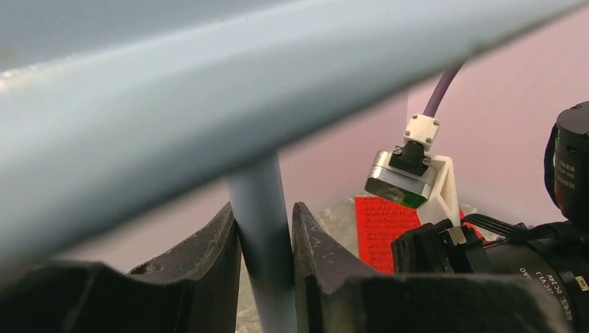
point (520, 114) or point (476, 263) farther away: point (520, 114)
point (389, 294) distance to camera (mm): 33
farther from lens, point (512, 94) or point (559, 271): point (512, 94)
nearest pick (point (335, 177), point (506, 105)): point (506, 105)
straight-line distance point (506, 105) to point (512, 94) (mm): 23
